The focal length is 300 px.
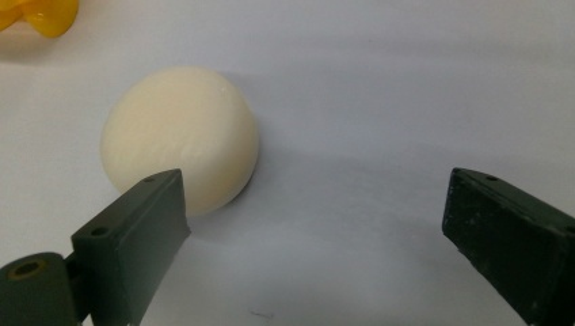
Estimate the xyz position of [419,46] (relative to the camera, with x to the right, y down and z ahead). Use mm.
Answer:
(70, -61, 154)

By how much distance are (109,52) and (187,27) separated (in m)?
0.057

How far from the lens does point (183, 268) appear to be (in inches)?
5.38

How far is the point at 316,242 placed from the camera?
13.0cm

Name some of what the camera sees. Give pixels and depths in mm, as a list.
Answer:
- orange bowl [41,15]: 200 mm
- ball [179,139]: 118 mm

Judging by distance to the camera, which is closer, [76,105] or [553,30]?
[553,30]

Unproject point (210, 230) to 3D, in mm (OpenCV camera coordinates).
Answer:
(-36, 32, 141)

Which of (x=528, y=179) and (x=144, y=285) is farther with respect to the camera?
(x=528, y=179)

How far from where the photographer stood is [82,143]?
173 mm

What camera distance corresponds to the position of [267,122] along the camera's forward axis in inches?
6.12

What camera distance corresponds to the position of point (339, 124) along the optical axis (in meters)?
0.148

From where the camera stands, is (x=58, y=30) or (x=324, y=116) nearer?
(x=324, y=116)

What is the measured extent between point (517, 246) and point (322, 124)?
97 millimetres

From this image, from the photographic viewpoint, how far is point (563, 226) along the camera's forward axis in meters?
0.061

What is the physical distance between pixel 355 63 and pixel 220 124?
84 mm

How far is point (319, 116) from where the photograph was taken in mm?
151

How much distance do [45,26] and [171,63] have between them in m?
0.105

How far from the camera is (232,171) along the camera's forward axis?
12.1 centimetres
